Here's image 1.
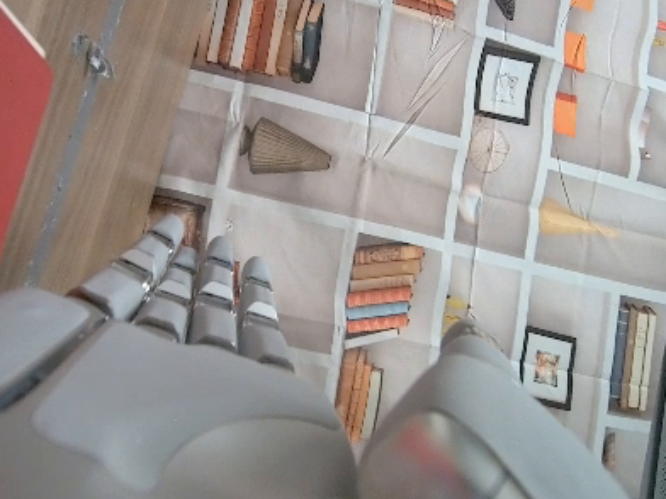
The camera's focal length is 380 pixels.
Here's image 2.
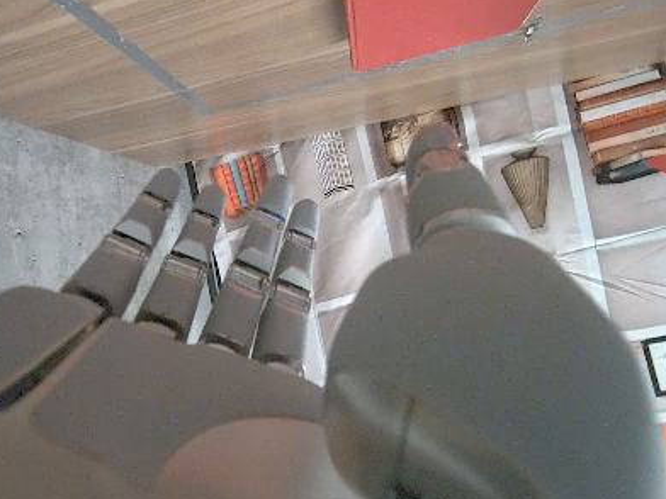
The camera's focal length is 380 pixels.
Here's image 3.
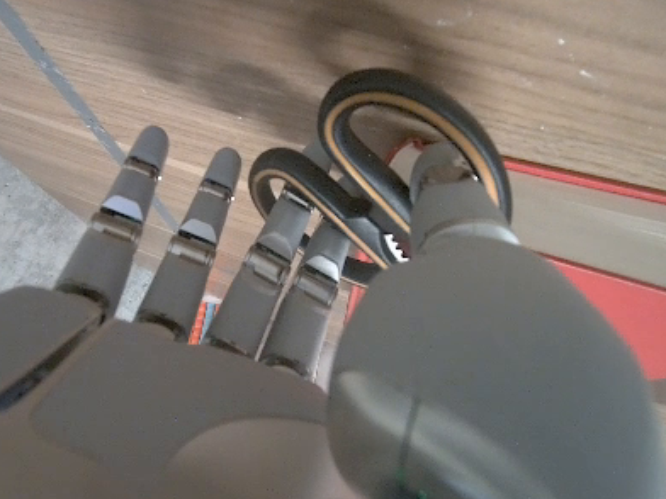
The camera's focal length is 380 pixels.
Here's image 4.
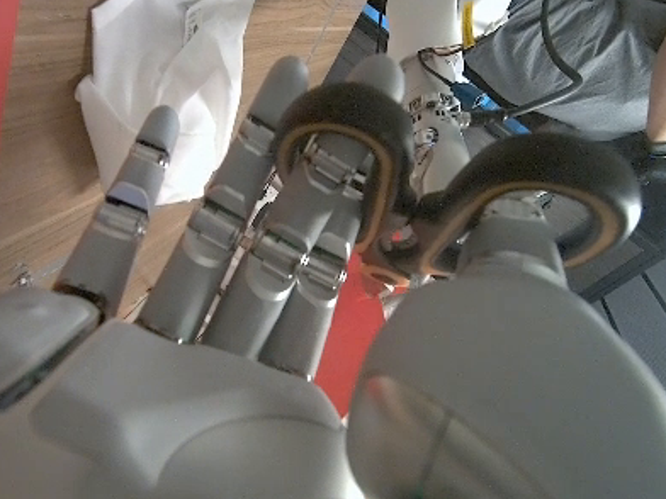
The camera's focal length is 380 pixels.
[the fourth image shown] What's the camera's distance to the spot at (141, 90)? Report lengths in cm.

From where the picture was taken, the spot at (141, 90) is about 31.4cm away.

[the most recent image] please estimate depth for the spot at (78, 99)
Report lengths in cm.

The range from the camera to the spot at (78, 99) is 28.6cm.

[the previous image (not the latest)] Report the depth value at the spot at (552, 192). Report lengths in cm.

From where the picture was taken, the spot at (552, 192) is about 16.3cm away.

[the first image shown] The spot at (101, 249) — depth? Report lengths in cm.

The z-distance from the camera to the spot at (101, 249) is 33.3cm.

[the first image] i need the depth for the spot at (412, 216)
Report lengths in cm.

The camera sees the spot at (412, 216) at a depth of 60.3cm.

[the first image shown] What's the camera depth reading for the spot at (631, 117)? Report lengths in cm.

The z-distance from the camera to the spot at (631, 117) is 72.3cm.

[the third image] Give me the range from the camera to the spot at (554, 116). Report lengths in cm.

Relative to the camera, the spot at (554, 116) sits at a depth of 14.3cm.

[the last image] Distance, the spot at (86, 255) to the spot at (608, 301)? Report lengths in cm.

The vector from the spot at (86, 255) to the spot at (608, 301) has a length of 274.0cm.

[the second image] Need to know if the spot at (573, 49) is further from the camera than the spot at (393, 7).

Yes.

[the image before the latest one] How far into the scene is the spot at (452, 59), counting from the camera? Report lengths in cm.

The camera sees the spot at (452, 59) at a depth of 13.3cm.

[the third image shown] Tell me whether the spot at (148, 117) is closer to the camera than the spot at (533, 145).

No.

